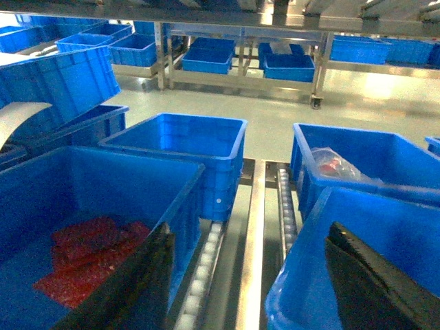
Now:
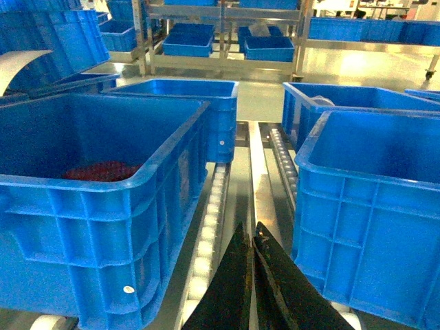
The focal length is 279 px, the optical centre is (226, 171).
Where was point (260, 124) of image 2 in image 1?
[267, 163]
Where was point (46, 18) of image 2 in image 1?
[53, 64]
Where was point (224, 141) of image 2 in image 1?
[221, 200]
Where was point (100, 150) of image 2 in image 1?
[95, 202]
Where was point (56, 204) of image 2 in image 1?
out of view
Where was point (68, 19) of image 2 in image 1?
[76, 60]
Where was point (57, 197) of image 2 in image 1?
out of view
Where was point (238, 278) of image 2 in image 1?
on the gripper
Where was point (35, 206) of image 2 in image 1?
out of view
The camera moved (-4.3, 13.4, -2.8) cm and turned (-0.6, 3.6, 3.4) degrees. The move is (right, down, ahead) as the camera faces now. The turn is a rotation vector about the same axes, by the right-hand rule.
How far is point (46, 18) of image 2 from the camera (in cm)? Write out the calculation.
Same point in image 1: (53, 64)
Lens distortion: small
With the camera's turn undone = (53, 64) rotated by (0.6, -3.6, -3.4) degrees = (20, 67)
Disparity in y = 67 - 18 = 49 px
Pixels from centre = 67 - 171 = -104 px
Depth = (focal length * move down - pixels from centre * move ahead) / disparity = (279 * 13.4 - (-104) * (-2.8)) / 49 = (3738.6 - 291.2) / 49 = 3447.4 / 49 = 70.4 cm
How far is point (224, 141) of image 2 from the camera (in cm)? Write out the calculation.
Same point in image 1: (221, 200)
Lens distortion: small
With the camera's turn undone = (221, 200) rotated by (0.6, -3.6, -3.4) degrees = (205, 198)
Disparity in y = 198 - 141 = 57 px
Pixels from centre = 198 - 171 = 27 px
Depth = (focal length * move down - pixels from centre * move ahead) / disparity = (279 * 13.4 - 27 * (-2.8)) / 57 = (3738.6 - (-75.6)) / 57 = 3814.2 / 57 = 66.9 cm
